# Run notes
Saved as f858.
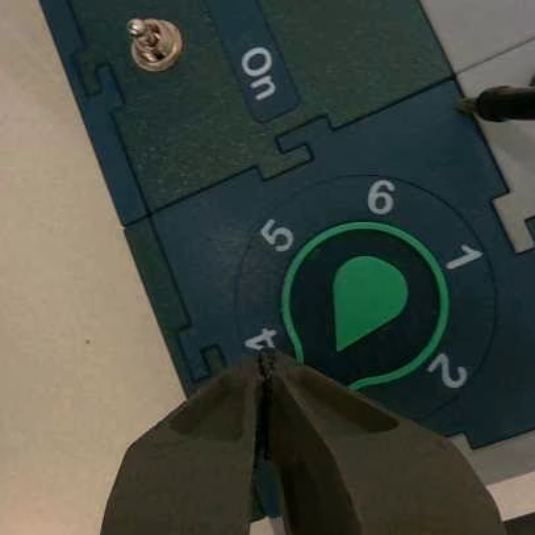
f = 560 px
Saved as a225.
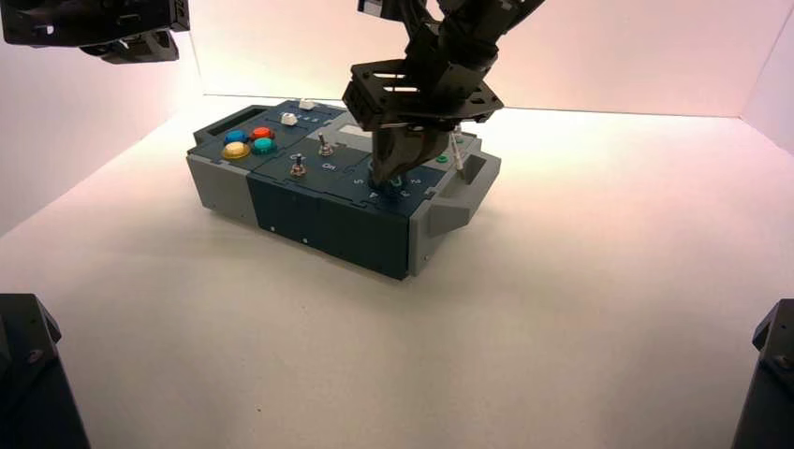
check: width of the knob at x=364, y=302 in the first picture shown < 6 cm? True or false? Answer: true
